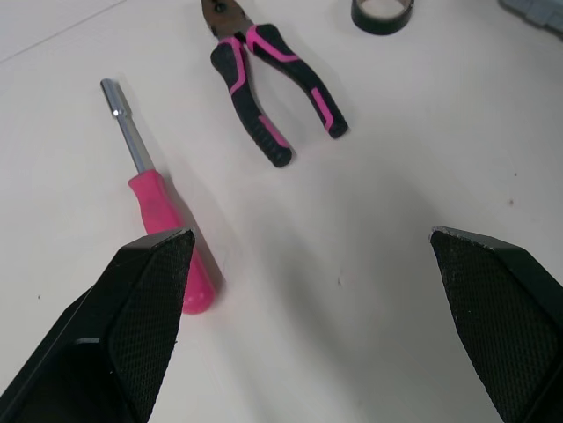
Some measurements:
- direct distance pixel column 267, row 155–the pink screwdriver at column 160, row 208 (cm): 6.7
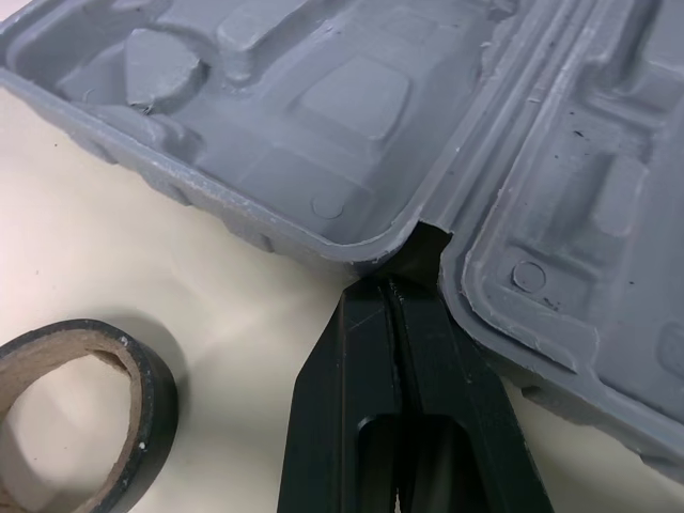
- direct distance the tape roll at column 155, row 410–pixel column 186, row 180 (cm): 4.8
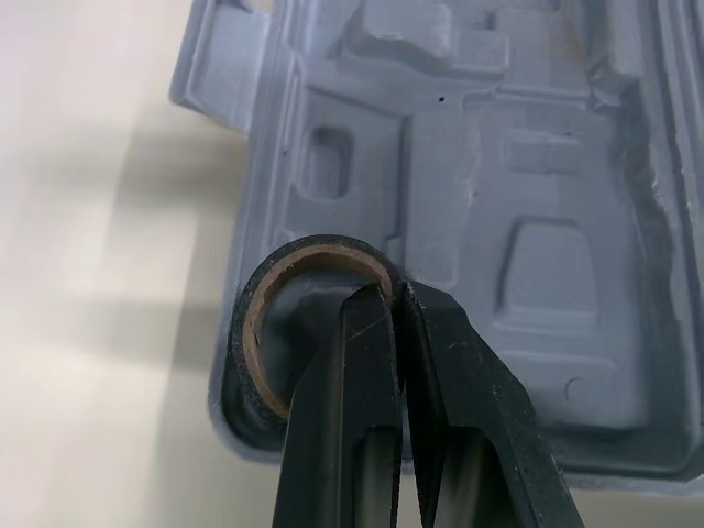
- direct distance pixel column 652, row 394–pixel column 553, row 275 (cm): 3.8
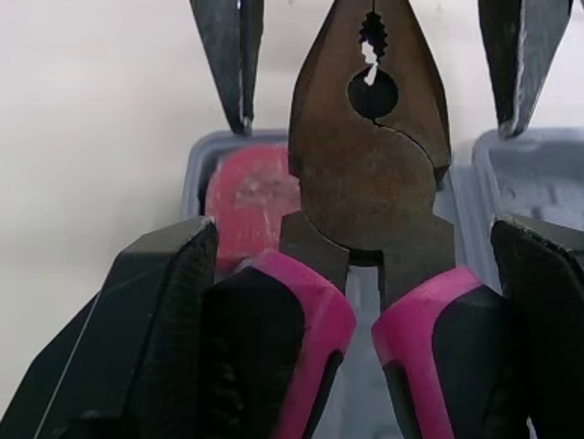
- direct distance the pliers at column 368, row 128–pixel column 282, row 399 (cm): 5.0
